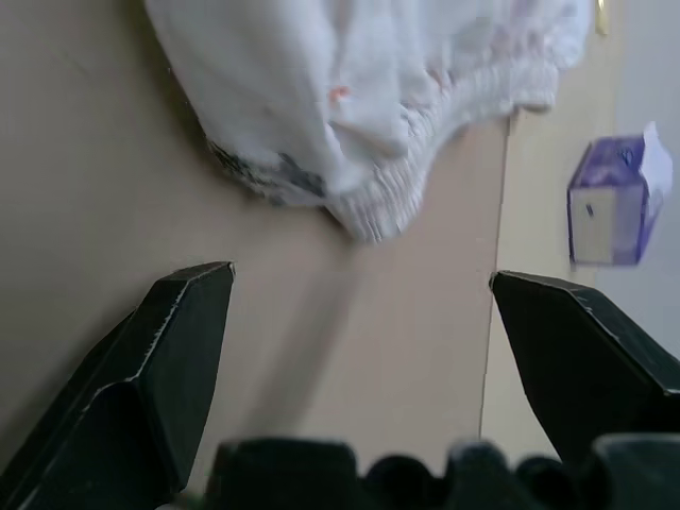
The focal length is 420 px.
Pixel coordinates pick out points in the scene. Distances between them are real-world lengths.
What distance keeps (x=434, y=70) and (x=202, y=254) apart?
0.09 m

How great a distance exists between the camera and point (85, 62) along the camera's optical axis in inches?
2.86

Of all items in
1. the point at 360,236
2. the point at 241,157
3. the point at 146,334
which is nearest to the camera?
the point at 146,334

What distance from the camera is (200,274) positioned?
0.281 feet

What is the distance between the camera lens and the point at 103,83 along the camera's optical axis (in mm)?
75

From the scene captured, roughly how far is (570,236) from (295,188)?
391 mm

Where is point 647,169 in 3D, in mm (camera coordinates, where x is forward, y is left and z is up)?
(370, -275, 75)

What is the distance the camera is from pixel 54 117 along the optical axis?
71mm

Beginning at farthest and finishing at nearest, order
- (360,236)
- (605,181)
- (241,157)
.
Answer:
(605,181), (360,236), (241,157)

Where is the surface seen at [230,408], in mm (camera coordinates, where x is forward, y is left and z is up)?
(104, 26, -38)

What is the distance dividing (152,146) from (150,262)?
0.02m

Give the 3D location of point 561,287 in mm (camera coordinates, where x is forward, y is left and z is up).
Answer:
(75, -40, -6)

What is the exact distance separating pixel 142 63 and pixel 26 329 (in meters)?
0.05

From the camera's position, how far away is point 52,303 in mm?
73

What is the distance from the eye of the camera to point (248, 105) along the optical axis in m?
0.08

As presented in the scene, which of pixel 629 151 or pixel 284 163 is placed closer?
pixel 284 163

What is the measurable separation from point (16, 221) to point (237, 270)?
1.79 inches

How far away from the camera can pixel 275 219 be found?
10.9 cm

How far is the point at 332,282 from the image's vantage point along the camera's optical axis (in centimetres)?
13.2

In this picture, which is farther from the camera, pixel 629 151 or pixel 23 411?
pixel 629 151

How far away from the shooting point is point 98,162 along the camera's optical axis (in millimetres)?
77

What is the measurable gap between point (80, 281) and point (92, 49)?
4.1cm
